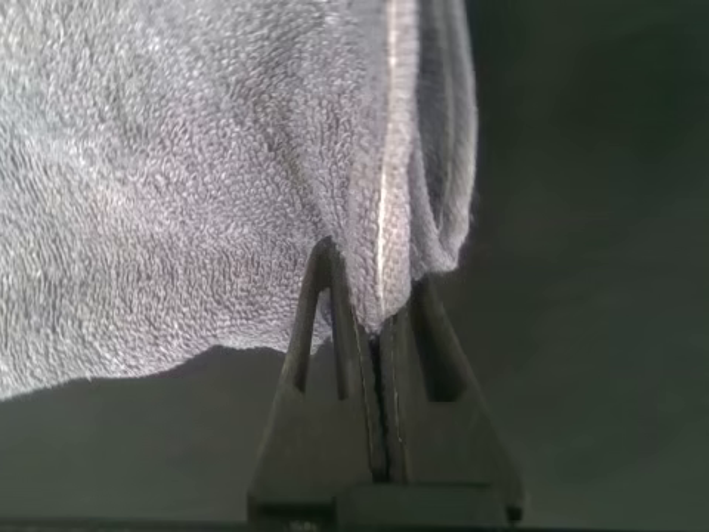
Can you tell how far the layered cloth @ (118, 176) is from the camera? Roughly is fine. 15 centimetres
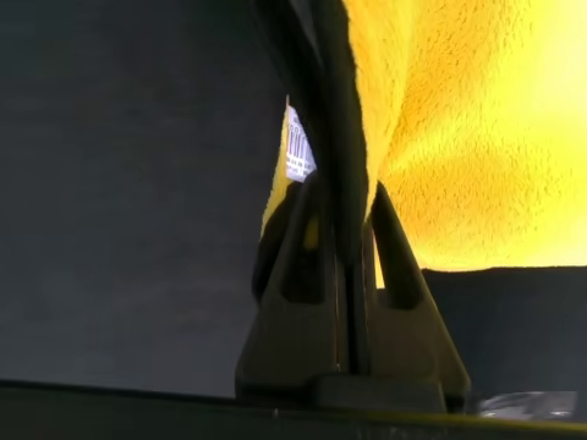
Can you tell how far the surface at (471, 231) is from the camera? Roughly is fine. 17 centimetres
